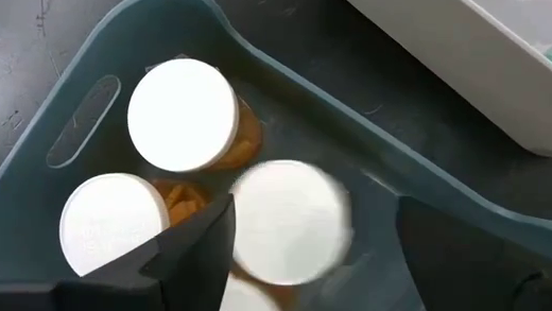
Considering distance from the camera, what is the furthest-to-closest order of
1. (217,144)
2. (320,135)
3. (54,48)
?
(54,48) > (320,135) > (217,144)

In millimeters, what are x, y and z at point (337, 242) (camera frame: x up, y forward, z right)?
(-29, 116, 21)

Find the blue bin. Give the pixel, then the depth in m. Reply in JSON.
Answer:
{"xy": [70, 82], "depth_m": 0.130}

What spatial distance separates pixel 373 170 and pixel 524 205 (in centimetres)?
8.1

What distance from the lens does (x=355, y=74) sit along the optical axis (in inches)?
7.57

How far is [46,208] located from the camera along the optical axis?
0.147 m

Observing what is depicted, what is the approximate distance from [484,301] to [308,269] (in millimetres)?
58

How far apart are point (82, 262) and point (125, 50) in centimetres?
8.6

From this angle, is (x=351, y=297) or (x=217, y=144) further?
(x=351, y=297)

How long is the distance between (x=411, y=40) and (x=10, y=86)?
250 millimetres

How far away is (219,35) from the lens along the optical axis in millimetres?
146

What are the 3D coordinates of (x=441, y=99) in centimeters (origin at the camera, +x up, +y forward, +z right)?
(3.1, 18.4, 9.0)

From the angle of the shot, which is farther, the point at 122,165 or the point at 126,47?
the point at 122,165

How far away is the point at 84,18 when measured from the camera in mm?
221

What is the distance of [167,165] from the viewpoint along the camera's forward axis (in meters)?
0.136

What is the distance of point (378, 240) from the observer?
0.184 metres

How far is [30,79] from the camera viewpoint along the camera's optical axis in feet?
0.739

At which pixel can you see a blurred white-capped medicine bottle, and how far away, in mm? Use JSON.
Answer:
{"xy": [289, 220], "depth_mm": 117}

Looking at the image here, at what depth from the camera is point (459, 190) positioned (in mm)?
134
